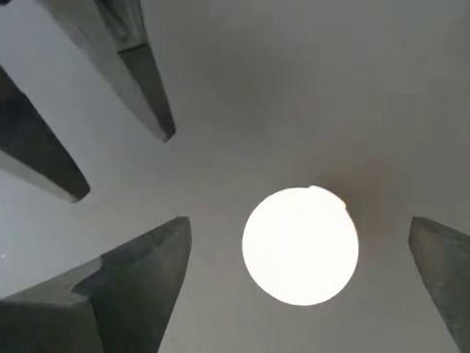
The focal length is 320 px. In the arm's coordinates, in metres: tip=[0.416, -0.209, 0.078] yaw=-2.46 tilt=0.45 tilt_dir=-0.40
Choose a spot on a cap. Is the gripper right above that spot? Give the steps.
Cap: pixel (300, 244)
Where the gripper would land: (309, 231)
Gap right in the picture ≈ -0.004 m
Gap up in the picture ≈ -0.005 m
Picture right, in the arm's axes = (cos(yaw), sin(yaw)) = (cos(-2.46), sin(-2.46)) = (-0.777, -0.630)
Picture up, in the arm's axes = (-sin(yaw), cos(yaw)) = (0.630, -0.777)
Move = gap right * picture right + gap up * picture up = -0.004 * (-0.777, -0.630) + (-0.005) * (0.630, -0.777) = (0.000, 0.006) m
Goal = tip + move = (0.416, -0.209) + (0.000, 0.006) = (0.416, -0.203) m
Distance to move = sqrt(0.000^2 + 0.006^2) = 0.006 m
Lined up (within 0.02 m)? 0.006 < 0.02, so yes
